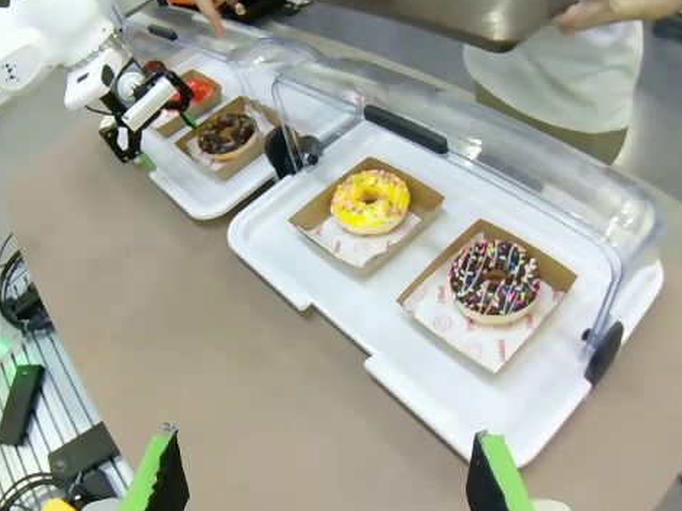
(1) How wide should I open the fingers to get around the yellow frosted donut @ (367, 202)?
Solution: Approx. 0.092 meters.
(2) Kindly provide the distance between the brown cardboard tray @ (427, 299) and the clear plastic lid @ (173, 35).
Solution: Approx. 0.516 meters.
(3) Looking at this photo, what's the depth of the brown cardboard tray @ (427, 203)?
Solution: Approx. 0.600 meters.
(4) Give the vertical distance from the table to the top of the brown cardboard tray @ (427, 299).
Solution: Approx. 0.030 meters.
